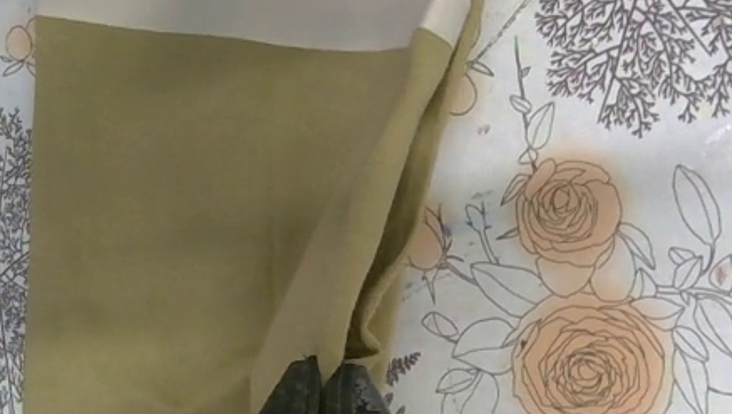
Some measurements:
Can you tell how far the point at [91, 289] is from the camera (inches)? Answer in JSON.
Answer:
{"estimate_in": 8.7}
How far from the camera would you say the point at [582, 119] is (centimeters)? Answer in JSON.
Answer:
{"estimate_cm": 18.4}
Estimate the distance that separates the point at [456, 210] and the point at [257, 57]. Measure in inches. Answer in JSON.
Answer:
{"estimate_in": 2.7}
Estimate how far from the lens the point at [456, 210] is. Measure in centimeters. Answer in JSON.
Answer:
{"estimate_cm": 19.3}
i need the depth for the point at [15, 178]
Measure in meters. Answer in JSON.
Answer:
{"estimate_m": 0.227}
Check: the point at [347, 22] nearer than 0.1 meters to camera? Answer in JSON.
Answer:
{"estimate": false}
